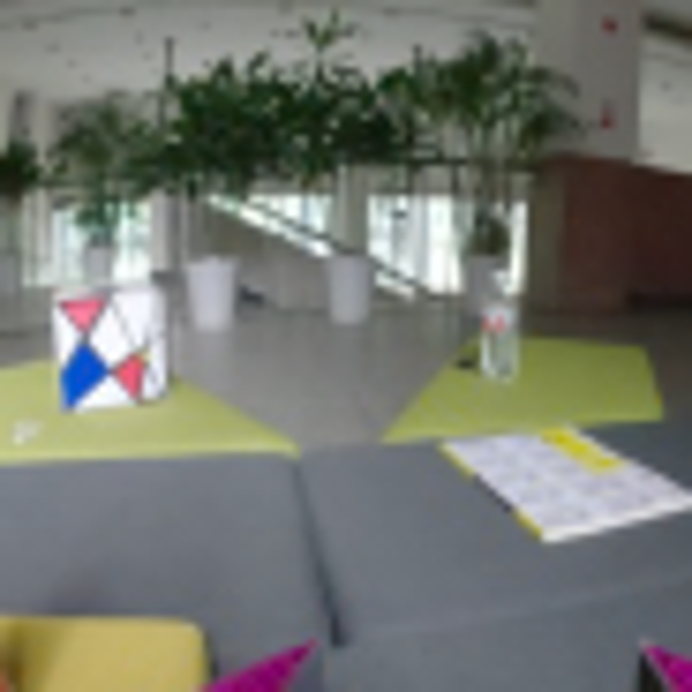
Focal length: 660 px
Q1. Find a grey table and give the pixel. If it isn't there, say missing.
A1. x=470, y=582

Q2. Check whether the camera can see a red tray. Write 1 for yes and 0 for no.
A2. 0

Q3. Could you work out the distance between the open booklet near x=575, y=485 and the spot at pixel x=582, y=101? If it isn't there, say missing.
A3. 4.28 m

